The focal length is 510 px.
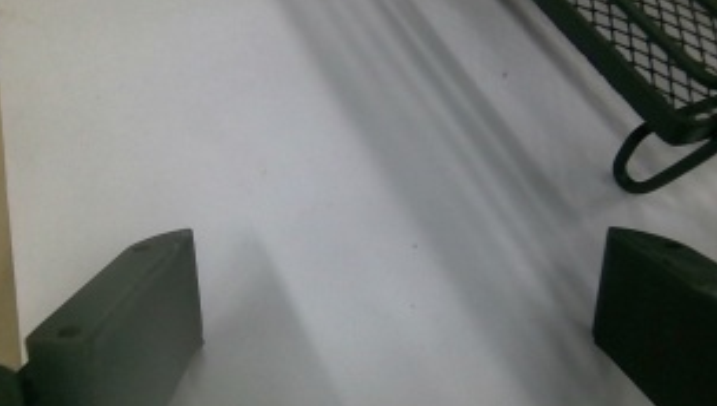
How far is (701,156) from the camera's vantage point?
3.68 inches

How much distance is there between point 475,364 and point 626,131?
2.78 inches

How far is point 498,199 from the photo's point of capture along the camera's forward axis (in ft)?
0.384

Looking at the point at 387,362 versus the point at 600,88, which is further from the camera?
the point at 600,88

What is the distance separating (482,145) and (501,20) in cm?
4.6

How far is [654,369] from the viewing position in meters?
0.076

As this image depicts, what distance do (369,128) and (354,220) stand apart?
0.027 meters

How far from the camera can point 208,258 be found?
112 mm

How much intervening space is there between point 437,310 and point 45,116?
4.48 inches

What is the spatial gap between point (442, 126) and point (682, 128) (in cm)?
5.4

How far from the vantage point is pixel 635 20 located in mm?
89

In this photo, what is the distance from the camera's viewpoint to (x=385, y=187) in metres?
0.120

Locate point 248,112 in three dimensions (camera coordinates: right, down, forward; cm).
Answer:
(-2.9, -2.4, 13.4)

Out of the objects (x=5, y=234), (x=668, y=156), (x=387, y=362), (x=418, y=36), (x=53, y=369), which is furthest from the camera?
(x=5, y=234)

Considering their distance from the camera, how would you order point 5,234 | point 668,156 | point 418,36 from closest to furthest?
point 668,156
point 418,36
point 5,234

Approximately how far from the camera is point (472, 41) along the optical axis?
0.145 meters

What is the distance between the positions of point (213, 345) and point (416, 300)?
0.042 metres

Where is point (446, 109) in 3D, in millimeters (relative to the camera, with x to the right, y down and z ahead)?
(22, -24, 132)

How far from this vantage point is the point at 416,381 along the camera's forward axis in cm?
9.6

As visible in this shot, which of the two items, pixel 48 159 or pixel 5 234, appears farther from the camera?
pixel 5 234

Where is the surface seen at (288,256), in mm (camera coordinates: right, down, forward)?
(-15, 12, 111)

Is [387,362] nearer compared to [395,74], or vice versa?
[387,362]

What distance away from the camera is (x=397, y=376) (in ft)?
0.318
